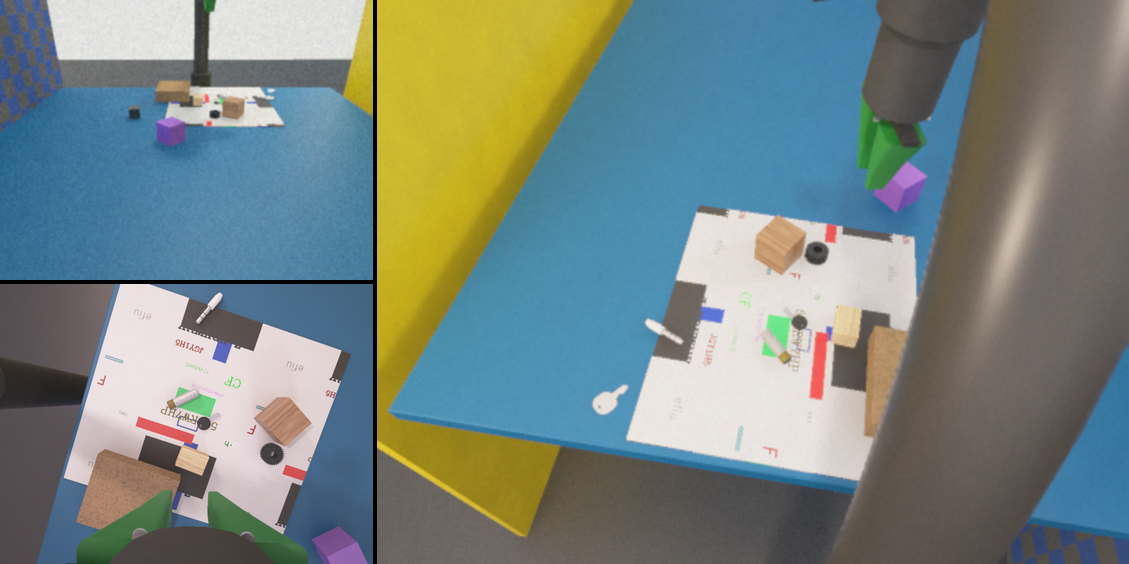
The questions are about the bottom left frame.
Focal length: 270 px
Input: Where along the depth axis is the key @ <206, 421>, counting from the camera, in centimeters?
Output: 43.1 centimeters.
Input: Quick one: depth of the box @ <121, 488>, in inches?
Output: 16.0 inches.
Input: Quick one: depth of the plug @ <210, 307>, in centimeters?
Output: 41.0 centimeters.
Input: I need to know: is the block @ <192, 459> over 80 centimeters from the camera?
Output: No.
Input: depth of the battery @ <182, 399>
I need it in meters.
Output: 0.417 meters.
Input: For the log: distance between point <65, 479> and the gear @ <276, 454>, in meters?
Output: 0.345 meters.
